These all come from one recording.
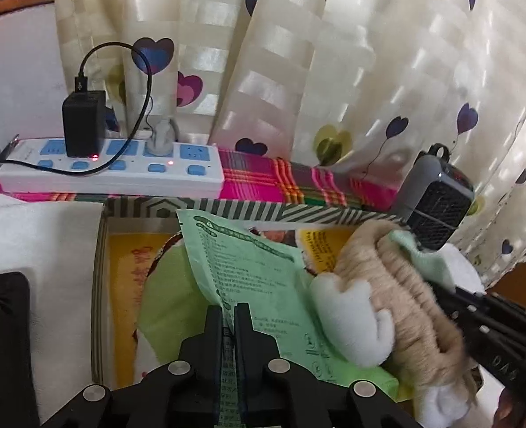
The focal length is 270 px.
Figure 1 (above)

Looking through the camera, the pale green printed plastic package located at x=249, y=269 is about 162 millimeters away.
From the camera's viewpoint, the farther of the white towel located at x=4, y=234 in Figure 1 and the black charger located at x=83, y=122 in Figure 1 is the black charger.
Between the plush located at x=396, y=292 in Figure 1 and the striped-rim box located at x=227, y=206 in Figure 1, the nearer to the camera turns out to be the plush.
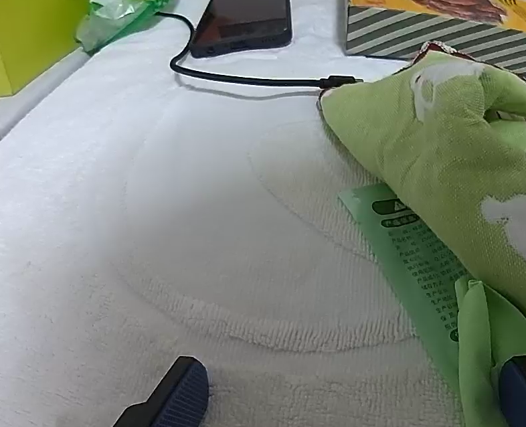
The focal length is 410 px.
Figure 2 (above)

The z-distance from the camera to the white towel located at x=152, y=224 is 168 millimeters.
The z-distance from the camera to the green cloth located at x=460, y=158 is 109 millimeters.
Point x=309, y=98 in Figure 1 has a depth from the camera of 341 millimeters.
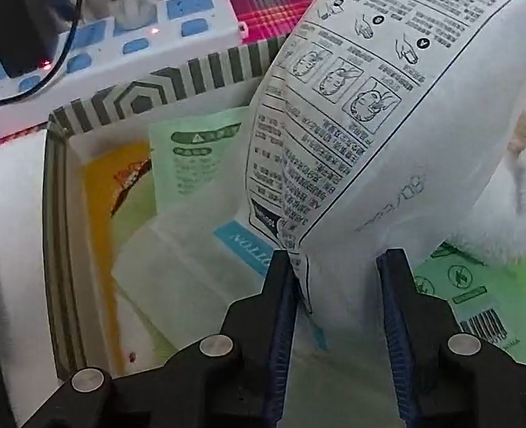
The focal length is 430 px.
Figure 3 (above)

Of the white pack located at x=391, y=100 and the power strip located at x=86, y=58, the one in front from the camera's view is the white pack.
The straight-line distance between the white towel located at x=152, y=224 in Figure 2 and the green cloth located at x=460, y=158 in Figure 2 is 120 millimeters.
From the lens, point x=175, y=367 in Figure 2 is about 106 millimeters away.
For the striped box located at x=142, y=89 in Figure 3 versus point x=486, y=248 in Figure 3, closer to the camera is point x=486, y=248 in Figure 3.
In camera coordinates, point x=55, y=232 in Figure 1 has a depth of 174 millimeters.
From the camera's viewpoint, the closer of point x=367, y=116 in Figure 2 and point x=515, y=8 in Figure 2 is point x=367, y=116 in Figure 2.
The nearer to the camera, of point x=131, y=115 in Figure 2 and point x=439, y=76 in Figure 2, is point x=439, y=76 in Figure 2.
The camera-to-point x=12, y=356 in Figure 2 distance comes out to 128 millimeters.
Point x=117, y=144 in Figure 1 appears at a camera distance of 271 millimeters.
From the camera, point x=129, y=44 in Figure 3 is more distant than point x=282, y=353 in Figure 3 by 175 millimeters.
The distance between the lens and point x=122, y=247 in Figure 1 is 184 millimeters.
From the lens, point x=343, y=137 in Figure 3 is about 97 millimeters away.
